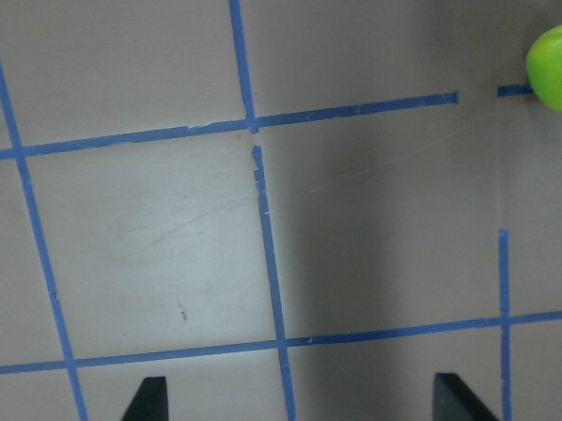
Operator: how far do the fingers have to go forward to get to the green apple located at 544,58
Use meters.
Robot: 0.229 meters more.
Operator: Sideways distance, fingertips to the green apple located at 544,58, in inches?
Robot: Maybe 8.8 inches to the right.
